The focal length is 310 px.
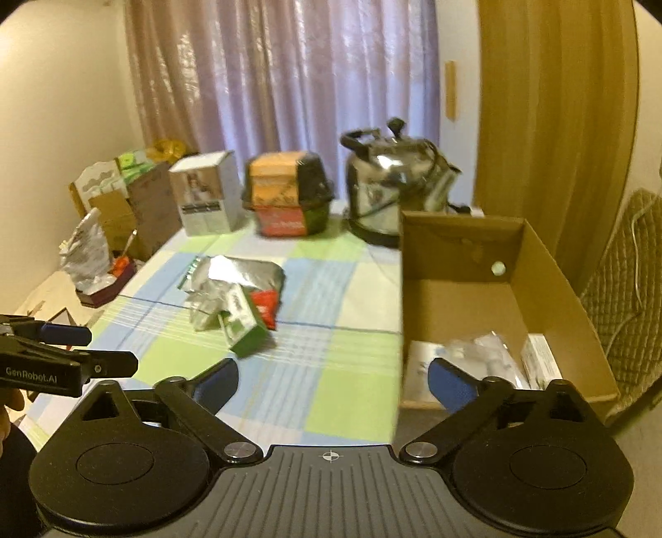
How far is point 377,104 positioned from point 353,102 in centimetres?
12.1

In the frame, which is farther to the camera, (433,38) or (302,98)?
(302,98)

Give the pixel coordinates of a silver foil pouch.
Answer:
[244, 271]

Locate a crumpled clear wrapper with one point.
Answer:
[205, 308]

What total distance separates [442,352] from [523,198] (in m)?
0.580

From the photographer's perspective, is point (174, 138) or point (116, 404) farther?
point (174, 138)

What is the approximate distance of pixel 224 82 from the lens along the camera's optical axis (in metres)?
1.316

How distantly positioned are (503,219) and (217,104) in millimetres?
1619

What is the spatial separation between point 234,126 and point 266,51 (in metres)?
0.462

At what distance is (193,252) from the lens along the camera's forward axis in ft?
2.192

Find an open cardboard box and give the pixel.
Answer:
(545, 269)

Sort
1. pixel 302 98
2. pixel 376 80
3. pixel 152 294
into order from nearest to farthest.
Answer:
pixel 152 294 < pixel 376 80 < pixel 302 98

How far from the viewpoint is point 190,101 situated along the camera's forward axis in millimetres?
1428

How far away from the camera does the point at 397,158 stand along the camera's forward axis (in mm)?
516

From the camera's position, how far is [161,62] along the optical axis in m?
1.287

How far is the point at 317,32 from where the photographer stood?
3.706 ft

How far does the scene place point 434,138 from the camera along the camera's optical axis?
135.2 centimetres

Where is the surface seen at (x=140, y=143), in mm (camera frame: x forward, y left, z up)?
(1654, 1307, 983)

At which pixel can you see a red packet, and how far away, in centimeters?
(265, 306), 48.1 centimeters

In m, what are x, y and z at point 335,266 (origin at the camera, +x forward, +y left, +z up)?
(0.583, -0.007, 0.040)

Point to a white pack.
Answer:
(538, 360)

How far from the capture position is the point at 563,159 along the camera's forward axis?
582 millimetres
